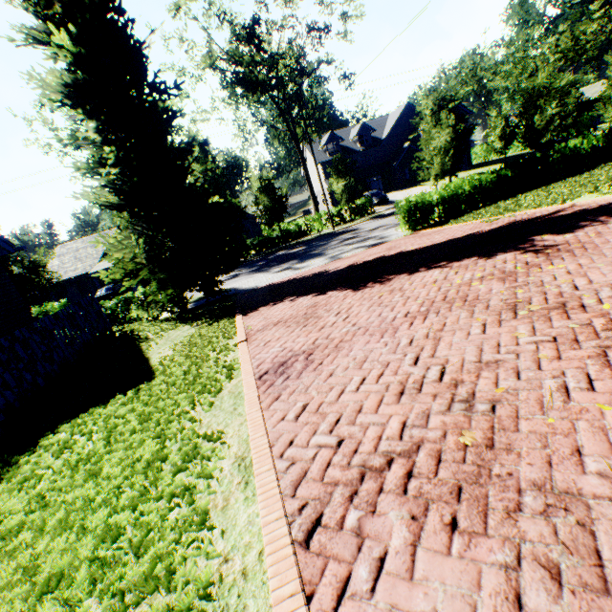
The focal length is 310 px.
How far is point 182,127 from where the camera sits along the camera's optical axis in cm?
2464

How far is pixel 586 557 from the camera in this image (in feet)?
5.02

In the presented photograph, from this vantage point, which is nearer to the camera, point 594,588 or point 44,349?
point 594,588

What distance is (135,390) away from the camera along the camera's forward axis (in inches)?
224

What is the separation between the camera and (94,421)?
458 centimetres

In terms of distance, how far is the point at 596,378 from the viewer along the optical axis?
2551 mm

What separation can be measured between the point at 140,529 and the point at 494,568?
246 centimetres

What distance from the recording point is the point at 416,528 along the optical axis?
1898mm

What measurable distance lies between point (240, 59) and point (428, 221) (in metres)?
24.5

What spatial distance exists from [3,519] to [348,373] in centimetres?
389

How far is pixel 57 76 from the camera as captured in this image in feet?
31.1

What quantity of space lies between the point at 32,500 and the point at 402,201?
57.6 ft

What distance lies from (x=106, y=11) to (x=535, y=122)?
76.9 feet

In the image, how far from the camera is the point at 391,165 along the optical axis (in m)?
45.1

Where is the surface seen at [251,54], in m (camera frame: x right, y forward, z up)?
(-4.62, 25.73, 21.11)

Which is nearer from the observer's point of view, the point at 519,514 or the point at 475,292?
the point at 519,514

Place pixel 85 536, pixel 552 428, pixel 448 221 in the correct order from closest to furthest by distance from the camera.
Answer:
pixel 552 428 < pixel 85 536 < pixel 448 221

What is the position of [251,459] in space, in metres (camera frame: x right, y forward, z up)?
(-0.53, 2.95, -1.48)

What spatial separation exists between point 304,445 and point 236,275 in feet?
65.7

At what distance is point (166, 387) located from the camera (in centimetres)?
542

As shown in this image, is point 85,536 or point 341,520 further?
point 85,536

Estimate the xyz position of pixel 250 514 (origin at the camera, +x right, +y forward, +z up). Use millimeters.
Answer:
(-438, 2398, -1638)

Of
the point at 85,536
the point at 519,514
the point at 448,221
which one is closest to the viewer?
the point at 519,514
